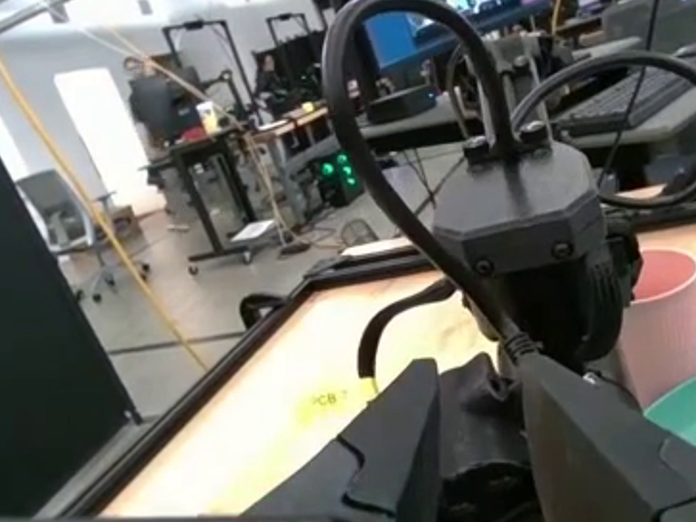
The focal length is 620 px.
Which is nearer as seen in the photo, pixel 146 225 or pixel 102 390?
pixel 102 390

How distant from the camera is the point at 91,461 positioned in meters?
2.469

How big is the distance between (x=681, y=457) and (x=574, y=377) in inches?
1.11

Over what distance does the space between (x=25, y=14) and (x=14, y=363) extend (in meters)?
3.337

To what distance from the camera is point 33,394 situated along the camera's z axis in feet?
7.634

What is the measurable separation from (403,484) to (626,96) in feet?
3.749

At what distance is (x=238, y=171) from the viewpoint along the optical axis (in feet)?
15.658

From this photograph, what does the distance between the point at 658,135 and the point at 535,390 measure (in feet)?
3.079

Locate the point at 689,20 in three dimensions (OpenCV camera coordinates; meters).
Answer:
(1.135, -0.803, 1.953)

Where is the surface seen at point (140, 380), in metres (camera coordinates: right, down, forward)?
(-1.006, 0.591, 3.171)

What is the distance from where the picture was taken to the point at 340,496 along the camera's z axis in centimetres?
6.2

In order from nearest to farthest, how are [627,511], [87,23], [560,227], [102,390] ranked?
[627,511] < [560,227] < [102,390] < [87,23]

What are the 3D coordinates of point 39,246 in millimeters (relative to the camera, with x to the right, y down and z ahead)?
(-1167, -54, 2505)

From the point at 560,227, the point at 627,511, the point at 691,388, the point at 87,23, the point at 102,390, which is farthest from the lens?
the point at 87,23

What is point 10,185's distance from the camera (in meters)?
2.446

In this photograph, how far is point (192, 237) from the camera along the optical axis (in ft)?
16.719

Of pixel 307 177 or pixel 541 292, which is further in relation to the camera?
pixel 307 177

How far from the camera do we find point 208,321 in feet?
11.777

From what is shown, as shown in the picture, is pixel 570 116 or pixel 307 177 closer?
pixel 570 116

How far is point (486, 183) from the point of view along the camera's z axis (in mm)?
233

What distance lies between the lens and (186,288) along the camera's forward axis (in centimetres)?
436.2

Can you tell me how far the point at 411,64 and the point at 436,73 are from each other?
0.260 ft

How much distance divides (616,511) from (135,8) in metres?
5.559
